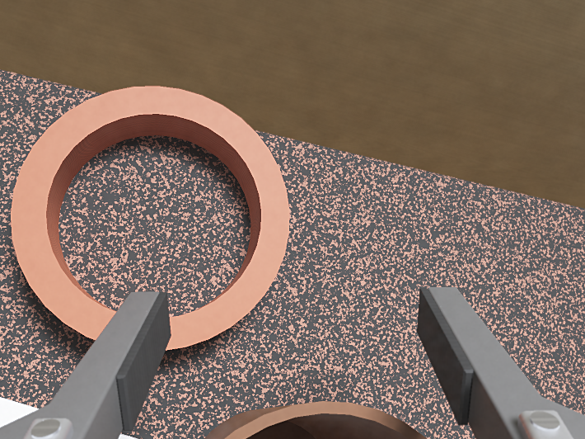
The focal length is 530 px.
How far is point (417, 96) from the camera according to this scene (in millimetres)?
680

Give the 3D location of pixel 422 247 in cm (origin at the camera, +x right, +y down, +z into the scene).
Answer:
(6.0, 1.3, 24.3)

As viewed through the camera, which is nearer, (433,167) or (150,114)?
(150,114)

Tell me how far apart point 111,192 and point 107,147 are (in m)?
0.02

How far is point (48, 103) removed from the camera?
21.4 centimetres

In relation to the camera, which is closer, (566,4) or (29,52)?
(566,4)

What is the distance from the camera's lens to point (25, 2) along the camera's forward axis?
60.6cm

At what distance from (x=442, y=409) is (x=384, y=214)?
8.9 cm

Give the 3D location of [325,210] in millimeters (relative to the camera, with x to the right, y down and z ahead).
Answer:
(15, -4, 234)

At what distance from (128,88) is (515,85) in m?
0.54

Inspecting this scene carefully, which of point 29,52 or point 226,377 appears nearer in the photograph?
point 226,377

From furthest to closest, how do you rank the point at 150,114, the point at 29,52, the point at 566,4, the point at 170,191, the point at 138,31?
the point at 29,52, the point at 138,31, the point at 566,4, the point at 170,191, the point at 150,114

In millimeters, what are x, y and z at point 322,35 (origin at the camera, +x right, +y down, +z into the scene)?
(33, -202, 579)

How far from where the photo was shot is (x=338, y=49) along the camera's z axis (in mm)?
602

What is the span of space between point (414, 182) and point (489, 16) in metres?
0.34

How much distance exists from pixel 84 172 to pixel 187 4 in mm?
409

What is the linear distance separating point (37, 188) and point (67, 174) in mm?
18

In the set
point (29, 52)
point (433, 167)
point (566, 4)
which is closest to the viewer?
point (566, 4)

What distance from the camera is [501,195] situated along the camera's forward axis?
258 mm

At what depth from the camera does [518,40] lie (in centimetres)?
53.6

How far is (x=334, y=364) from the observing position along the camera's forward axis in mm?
223

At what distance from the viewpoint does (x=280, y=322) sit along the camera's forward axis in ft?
0.72

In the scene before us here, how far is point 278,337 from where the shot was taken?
21.9 centimetres
